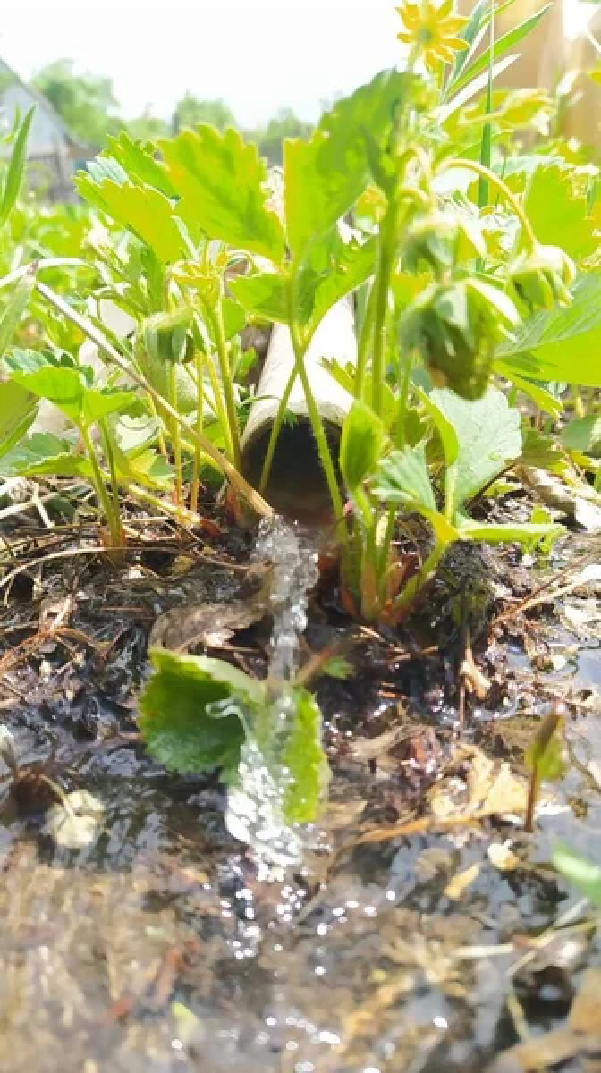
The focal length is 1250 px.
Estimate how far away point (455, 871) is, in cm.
43.9
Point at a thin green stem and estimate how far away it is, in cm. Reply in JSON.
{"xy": [313, 415], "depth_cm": 52.1}
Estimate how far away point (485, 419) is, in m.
0.55
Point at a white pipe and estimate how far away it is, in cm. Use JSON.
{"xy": [297, 439], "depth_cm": 72.3}
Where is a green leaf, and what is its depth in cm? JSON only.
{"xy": [338, 158], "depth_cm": 44.6}
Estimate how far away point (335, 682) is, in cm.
51.6
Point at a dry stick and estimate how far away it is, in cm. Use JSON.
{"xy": [160, 401], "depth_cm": 56.5}
